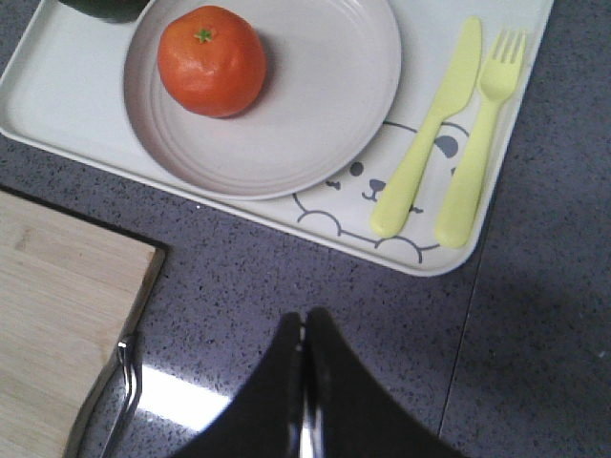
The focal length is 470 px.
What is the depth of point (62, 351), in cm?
31.0
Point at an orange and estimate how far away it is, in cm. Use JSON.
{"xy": [211, 54], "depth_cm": 29.5}
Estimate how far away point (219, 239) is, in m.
0.331
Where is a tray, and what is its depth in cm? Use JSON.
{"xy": [60, 73], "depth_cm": 38.0}
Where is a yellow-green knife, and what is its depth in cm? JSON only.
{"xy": [389, 217], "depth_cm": 30.9}
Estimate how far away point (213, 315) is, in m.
0.318
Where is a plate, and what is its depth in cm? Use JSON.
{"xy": [323, 102], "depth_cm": 34.2}
